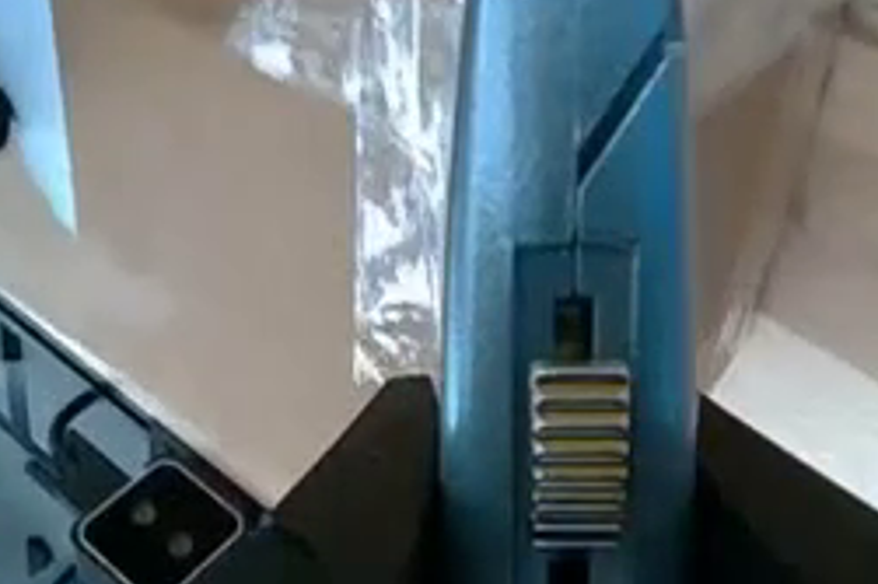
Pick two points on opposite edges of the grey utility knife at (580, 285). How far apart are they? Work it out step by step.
True size: about 1.7 cm
Opposite edges: (446, 284), (688, 286)
Size in the image = sqrt((688 - 446)^2 + (286 - 284)^2) = 242 px
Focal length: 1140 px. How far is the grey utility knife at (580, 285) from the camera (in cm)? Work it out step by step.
Depth = focal length * true size / size in the image = 1140 * 1.7 / 242 = 8.0 cm
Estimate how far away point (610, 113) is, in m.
0.077
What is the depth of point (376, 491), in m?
0.079
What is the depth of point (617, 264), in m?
0.078
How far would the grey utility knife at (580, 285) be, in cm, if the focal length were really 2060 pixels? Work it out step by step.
Depth = focal length * true size / size in the image = 2060 * 1.7 / 242 = 14.5 cm
